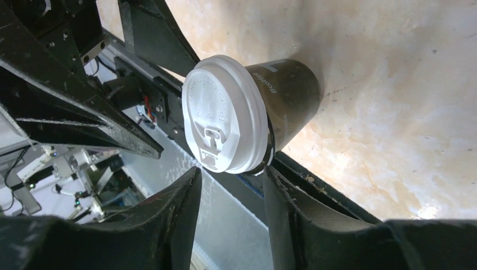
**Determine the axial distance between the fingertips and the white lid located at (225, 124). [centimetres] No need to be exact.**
2 cm

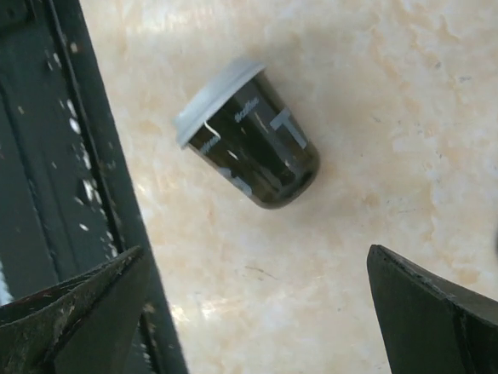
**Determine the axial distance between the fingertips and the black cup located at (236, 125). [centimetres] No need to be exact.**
12 cm

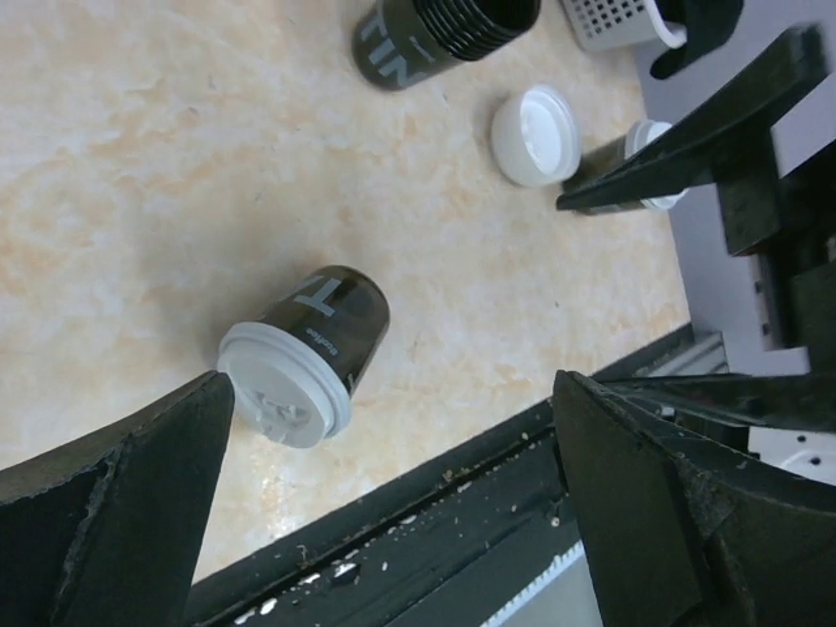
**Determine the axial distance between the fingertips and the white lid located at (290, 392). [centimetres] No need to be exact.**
9 cm

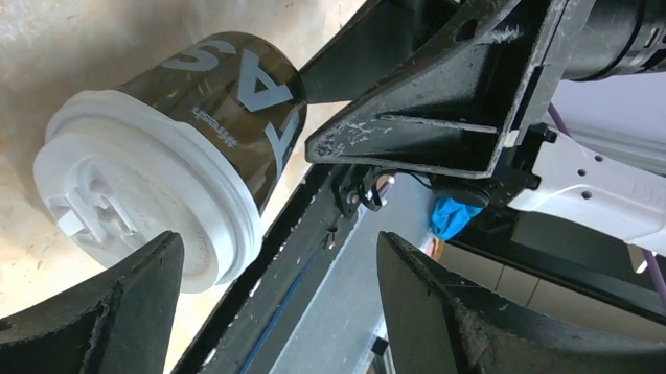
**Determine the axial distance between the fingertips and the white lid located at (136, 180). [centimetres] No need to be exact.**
1 cm

